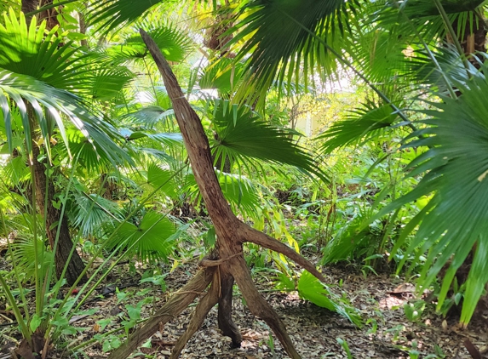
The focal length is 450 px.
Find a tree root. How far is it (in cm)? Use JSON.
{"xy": [278, 248], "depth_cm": 208.1}
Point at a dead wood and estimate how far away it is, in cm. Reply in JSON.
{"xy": [227, 310], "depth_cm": 227.6}
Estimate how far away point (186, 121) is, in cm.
195.9
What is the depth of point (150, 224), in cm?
295.9
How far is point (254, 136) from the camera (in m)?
2.08
